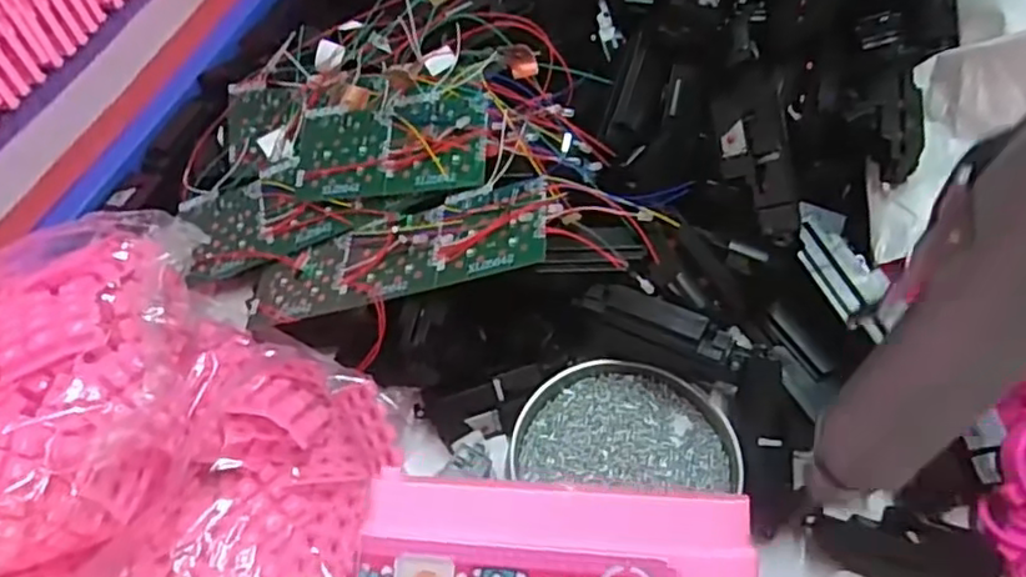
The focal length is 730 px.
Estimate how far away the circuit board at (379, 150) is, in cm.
50.6
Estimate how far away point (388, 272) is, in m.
0.474
